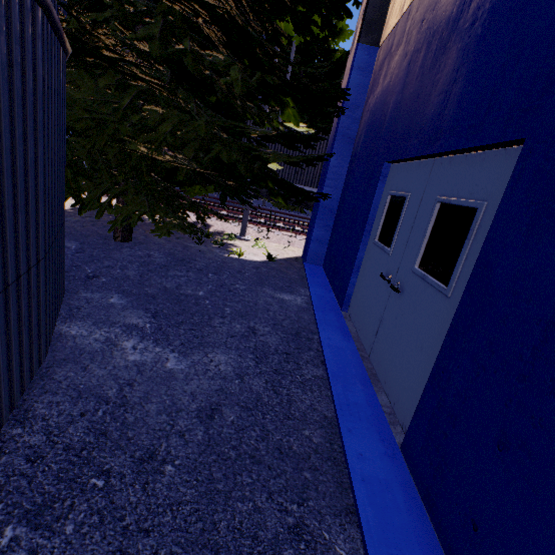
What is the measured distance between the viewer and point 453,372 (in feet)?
7.29

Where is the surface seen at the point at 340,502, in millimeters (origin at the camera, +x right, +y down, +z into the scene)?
(433, 1550, 2187)

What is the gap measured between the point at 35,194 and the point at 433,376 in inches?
129

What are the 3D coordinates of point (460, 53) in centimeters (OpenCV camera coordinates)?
(178, -217, 312)

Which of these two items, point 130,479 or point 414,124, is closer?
point 130,479

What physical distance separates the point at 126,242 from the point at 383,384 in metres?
5.93

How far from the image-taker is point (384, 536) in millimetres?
1979

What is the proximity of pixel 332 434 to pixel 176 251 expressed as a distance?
5.45 m

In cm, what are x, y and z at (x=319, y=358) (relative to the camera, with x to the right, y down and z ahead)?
(52, 101, 399)

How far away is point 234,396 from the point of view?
118 inches

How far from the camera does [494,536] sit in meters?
1.62

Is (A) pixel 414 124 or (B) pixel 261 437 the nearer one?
(B) pixel 261 437

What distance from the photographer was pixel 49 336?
3.11 meters

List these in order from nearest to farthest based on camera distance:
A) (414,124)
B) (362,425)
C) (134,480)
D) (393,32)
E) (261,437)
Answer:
(134,480) < (261,437) < (362,425) < (414,124) < (393,32)

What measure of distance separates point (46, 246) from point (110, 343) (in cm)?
117

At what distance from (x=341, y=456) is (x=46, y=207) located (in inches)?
124

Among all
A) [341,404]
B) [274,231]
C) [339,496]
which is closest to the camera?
[339,496]

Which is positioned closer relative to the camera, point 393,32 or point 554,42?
point 554,42

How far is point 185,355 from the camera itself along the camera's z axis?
3.47 m

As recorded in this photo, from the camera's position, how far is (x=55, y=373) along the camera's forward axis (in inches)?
111

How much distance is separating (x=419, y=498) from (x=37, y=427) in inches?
109

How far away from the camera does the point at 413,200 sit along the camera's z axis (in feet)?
12.4

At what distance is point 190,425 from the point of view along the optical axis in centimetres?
257
